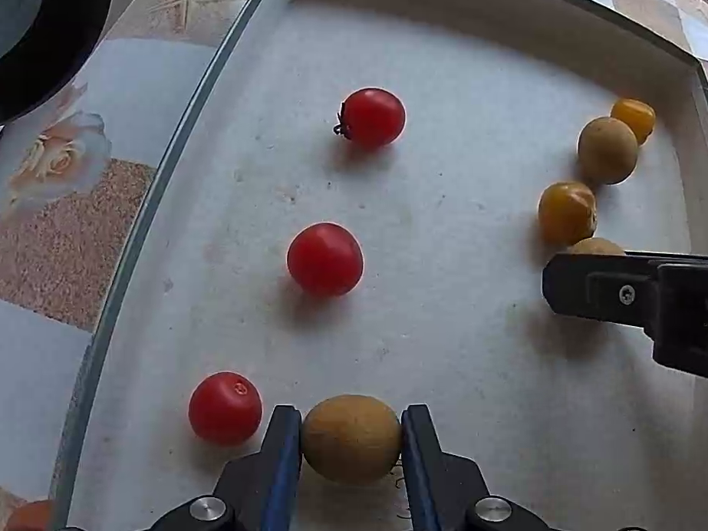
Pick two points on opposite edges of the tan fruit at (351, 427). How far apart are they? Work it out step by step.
Physical size: about 2.3 cm
Opposite edges: (351, 394), (351, 485)
Size in pixels = 485 - 394 = 91 px
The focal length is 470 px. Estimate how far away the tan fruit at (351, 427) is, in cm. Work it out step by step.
Depth = focal length * physical size / size in pixels = 470 * 2.3 / 91 = 11.9 cm
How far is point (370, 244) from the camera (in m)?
0.153
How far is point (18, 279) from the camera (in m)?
0.140
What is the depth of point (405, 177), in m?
0.162
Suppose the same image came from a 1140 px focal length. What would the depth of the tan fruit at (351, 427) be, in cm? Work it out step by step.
Depth = focal length * physical size / size in pixels = 1140 * 2.3 / 91 = 28.8 cm
